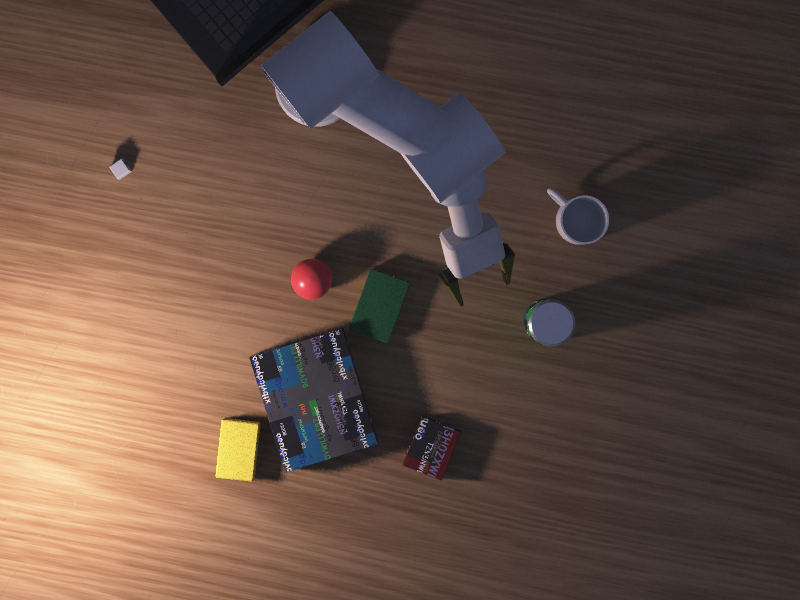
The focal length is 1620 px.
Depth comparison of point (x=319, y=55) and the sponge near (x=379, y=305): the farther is the sponge near (x=379, y=305).
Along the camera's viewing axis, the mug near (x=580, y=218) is 2.7 m out.
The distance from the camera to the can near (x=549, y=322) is 2.6 m.
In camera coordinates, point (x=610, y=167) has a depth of 2.7 m.
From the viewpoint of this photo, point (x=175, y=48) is 2.7 m away.
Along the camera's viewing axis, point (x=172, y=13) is 2.6 m out.
